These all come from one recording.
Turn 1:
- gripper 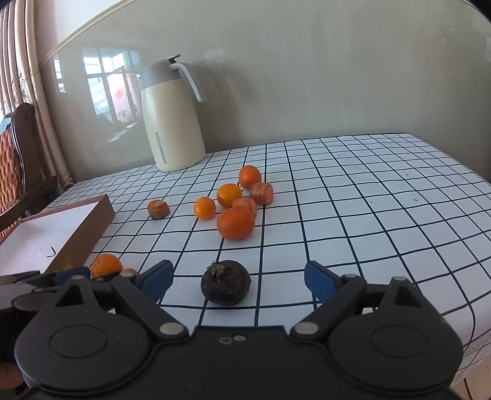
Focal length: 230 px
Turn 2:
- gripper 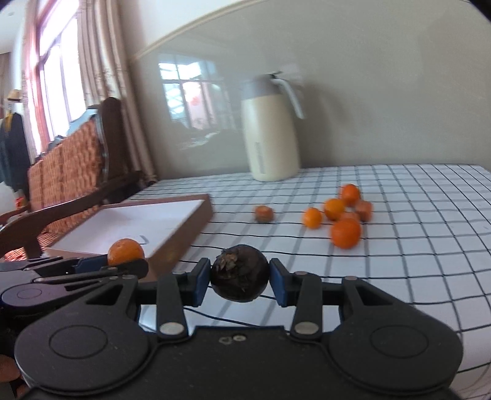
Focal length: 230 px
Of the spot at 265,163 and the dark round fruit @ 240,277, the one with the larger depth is the spot at 265,163.
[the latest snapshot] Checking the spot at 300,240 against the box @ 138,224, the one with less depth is the spot at 300,240.
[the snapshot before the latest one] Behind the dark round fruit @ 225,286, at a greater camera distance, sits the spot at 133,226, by 16.2 centimeters.
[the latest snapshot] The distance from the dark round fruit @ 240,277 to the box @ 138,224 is 43.1 centimeters.
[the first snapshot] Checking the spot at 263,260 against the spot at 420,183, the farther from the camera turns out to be the spot at 420,183.
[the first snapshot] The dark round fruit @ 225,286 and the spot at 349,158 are 36.8 centimeters apart.
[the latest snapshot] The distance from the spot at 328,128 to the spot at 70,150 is 112.3 centimeters.
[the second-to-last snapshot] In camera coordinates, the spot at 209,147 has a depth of 64.0 centimeters.
